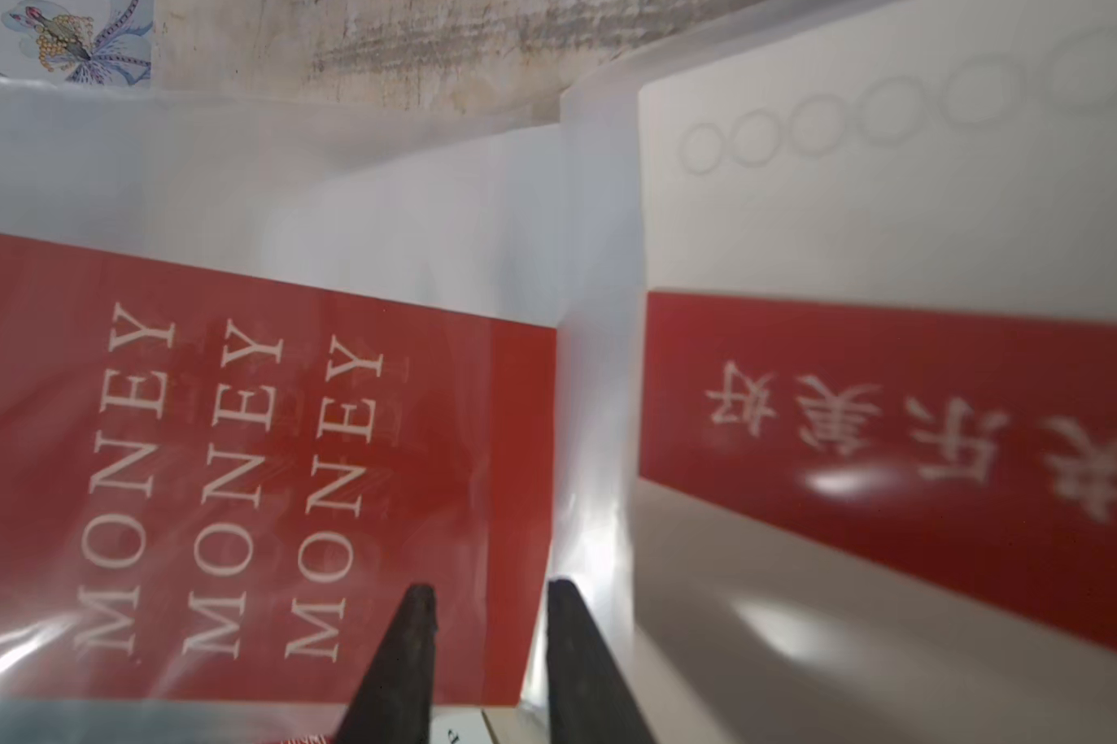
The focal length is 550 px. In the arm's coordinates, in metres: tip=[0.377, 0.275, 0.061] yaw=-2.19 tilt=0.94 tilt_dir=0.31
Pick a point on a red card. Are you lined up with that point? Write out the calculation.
Red card: at (1051, 464)
Where the gripper would land, going straight down: (570, 584)
Gap right in the image ≈ 0.068 m
Gap up in the image ≈ 0.034 m
Image right, in the arm's axes = (cos(yaw), sin(yaw)) = (cos(-2.19), sin(-2.19)) = (-0.580, -0.814)
Image up, in the arm's axes = (-sin(yaw), cos(yaw)) = (0.814, -0.580)
Move = gap right × image right + gap up × image up = 0.068 × (-0.580, -0.814) + 0.034 × (0.814, -0.580) = (-0.012, -0.075) m
New position = tip + move = (0.377, 0.275) + (-0.012, -0.075) = (0.365, 0.200) m
Distance to move = √((-0.012)² + (-0.075)²) = 0.076 m
Lined up (within 0.02 m)? 0.076 ≥ 0.02, so no
